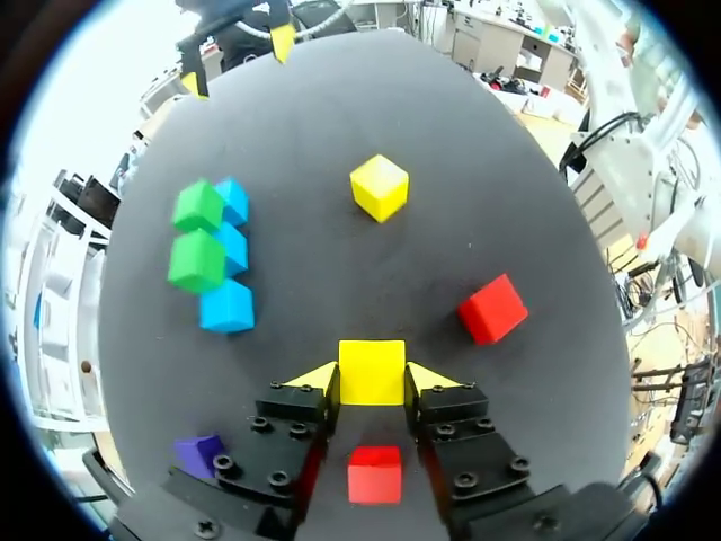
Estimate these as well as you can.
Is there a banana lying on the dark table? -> No, there is no banana on the table.
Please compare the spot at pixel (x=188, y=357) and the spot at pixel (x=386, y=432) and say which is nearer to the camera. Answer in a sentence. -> The spot at pixel (x=386, y=432) is nearer.
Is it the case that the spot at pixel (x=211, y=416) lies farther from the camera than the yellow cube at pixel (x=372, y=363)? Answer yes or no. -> Yes.
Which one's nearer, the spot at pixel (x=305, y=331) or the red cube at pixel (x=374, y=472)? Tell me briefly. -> the red cube at pixel (x=374, y=472)
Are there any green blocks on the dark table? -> Yes, there are green blocks on the left side of the table.
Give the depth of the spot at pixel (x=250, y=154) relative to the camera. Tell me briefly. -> Estimated at 22.0 centimeters.
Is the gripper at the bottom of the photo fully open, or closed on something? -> Closed on a yellow block
